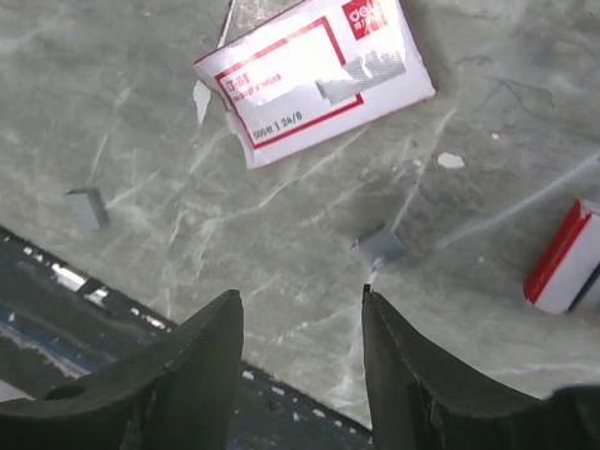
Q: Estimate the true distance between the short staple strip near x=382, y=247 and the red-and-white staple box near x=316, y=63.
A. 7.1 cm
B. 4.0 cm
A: A
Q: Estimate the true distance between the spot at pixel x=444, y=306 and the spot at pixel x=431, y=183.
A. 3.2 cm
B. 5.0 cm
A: B
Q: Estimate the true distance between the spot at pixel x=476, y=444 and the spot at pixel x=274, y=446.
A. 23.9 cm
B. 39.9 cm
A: A
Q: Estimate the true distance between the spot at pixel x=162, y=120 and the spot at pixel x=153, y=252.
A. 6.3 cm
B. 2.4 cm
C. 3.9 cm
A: A
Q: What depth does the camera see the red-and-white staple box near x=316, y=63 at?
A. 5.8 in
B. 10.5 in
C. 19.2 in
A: A
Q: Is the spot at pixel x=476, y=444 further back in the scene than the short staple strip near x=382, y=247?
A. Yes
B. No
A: B
